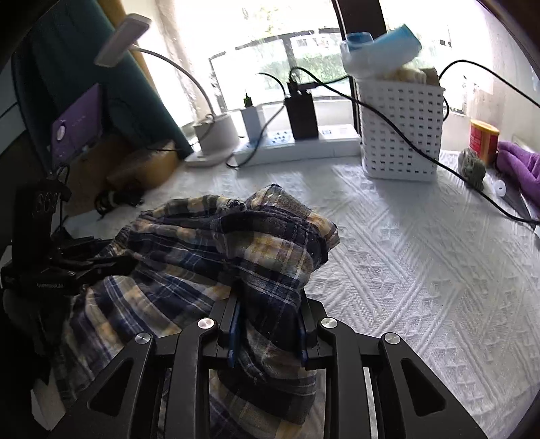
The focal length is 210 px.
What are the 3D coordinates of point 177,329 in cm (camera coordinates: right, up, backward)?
(-5.3, -5.7, -10.5)

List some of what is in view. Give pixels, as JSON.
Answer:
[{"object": "pants", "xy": [219, 257]}]

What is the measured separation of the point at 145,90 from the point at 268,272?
1.302 ft

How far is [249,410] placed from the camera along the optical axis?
77 millimetres

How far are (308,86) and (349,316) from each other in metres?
0.260

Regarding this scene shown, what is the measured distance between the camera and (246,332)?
88 mm

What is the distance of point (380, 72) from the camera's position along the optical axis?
130 millimetres

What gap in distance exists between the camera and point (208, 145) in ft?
1.150

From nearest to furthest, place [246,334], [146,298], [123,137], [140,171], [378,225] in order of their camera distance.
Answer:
1. [246,334]
2. [146,298]
3. [378,225]
4. [140,171]
5. [123,137]

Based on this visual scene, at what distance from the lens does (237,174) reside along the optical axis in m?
0.295

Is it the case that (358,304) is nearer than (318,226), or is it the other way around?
(318,226)

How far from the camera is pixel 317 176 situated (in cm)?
24.1

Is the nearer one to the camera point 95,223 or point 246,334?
point 246,334

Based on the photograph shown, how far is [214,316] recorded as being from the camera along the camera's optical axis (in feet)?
0.275

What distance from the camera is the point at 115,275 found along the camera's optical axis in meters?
0.137

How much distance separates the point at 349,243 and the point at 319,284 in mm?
45

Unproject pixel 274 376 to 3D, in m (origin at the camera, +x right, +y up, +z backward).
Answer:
(0.004, -0.066, -0.079)

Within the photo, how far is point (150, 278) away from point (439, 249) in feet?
0.755
